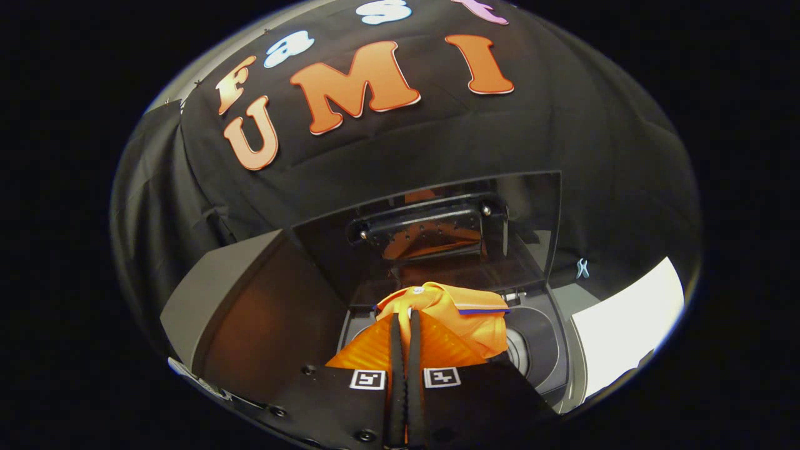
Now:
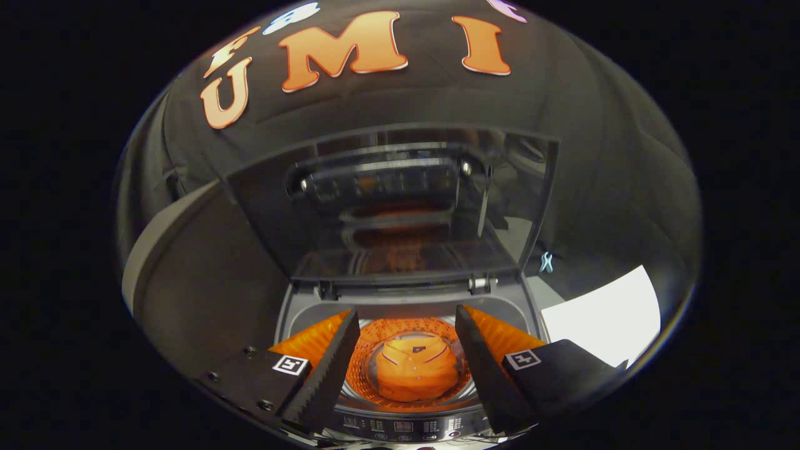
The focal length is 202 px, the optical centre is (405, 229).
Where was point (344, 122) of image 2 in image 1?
[376, 160]
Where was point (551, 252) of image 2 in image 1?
[585, 258]
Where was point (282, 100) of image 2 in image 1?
[312, 141]
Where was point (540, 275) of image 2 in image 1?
[577, 282]
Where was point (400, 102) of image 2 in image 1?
[423, 137]
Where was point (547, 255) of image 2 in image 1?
[582, 261]
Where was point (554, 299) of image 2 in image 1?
[589, 301]
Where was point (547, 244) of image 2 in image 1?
[580, 250]
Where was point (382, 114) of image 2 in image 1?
[410, 150]
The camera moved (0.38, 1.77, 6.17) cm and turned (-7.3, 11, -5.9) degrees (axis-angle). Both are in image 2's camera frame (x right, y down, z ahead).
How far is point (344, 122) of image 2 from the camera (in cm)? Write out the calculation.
Same point in image 1: (376, 160)
Lens distortion: too large to triangulate
Estimated depth: about 50.3 cm
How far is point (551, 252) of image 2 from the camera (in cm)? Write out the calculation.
Same point in image 1: (585, 258)
Lens distortion: too large to triangulate
Estimated depth: about 101.5 cm
